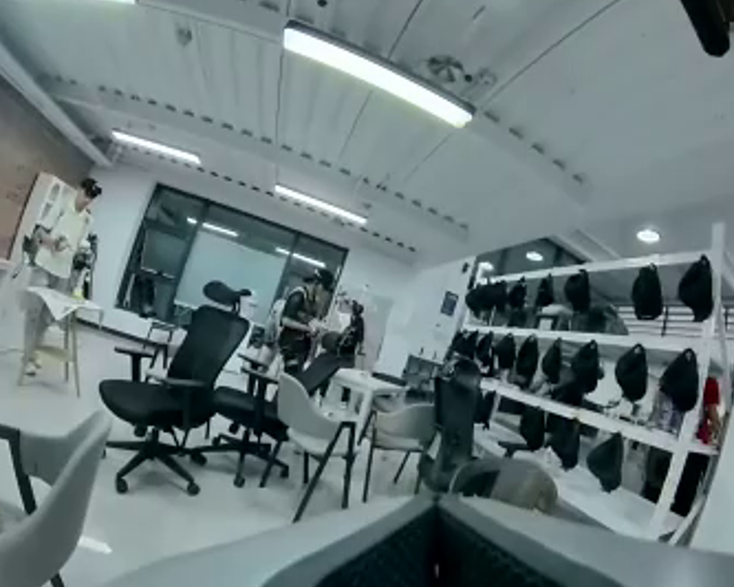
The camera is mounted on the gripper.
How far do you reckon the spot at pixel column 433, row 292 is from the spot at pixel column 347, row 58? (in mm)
3948 mm
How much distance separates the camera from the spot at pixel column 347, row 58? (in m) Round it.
1.71 m
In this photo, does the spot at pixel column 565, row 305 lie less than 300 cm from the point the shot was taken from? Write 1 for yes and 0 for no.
1
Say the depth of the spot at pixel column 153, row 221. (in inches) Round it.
198 in
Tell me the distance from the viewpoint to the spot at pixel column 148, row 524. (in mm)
1221 mm
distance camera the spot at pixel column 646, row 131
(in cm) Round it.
164 cm
